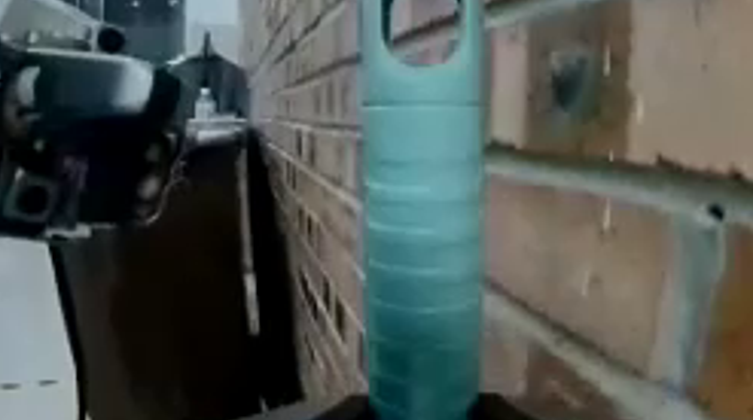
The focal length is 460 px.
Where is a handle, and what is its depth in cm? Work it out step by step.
Location: (422, 114)
Opposite edges: (364, 197), (483, 197)
Size in pixels = 483 - 364 = 119 px
Actual size ≈ 2.5 cm
Distance from the camera = focal length × actual size / size in pixels = 460 × 2.5 / 119 = 9.7 cm
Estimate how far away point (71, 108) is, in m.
0.190
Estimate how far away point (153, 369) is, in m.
0.841
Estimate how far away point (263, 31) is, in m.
1.218
